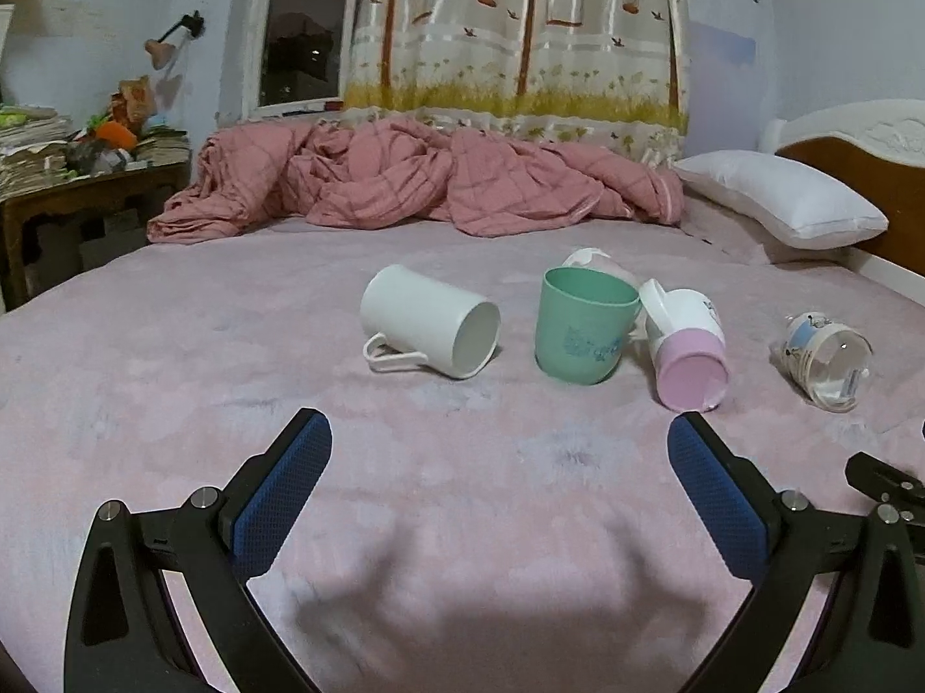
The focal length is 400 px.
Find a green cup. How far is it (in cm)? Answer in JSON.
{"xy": [587, 310], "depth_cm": 31.9}
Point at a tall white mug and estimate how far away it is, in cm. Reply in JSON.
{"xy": [442, 327], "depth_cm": 31.9}
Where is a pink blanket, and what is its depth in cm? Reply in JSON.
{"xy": [374, 175], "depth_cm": 96.2}
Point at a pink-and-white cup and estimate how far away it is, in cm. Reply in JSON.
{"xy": [684, 327], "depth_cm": 30.7}
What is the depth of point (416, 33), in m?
1.107
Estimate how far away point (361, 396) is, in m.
0.294
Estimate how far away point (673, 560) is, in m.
0.155
